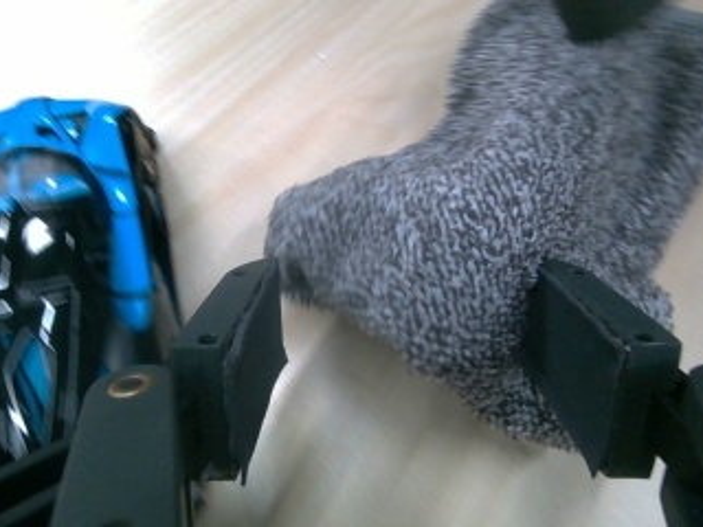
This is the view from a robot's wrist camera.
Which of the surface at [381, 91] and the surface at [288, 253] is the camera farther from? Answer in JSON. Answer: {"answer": "surface at [381, 91]"}
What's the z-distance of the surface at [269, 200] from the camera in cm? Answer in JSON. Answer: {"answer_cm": 15.9}
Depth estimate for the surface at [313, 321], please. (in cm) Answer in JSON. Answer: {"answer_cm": 13.6}
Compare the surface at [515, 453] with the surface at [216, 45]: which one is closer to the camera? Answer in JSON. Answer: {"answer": "surface at [515, 453]"}
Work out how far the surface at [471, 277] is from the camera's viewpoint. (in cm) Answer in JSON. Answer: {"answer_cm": 8.4}
